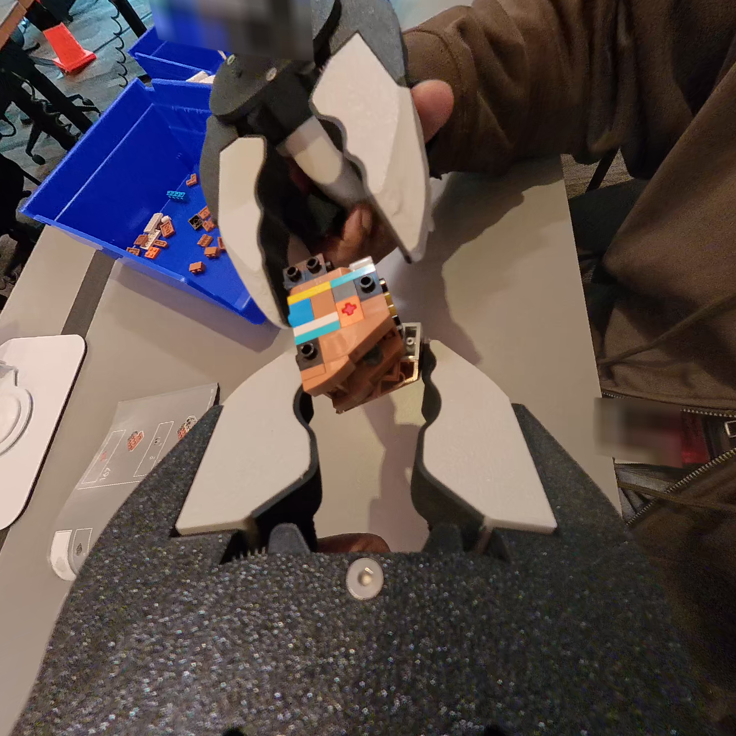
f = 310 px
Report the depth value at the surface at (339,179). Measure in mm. ~154 mm
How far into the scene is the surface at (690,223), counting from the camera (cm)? ~21.5 cm
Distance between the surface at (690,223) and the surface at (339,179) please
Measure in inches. ~9.7 in
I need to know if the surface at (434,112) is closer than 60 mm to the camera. No
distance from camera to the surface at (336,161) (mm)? ~149 mm
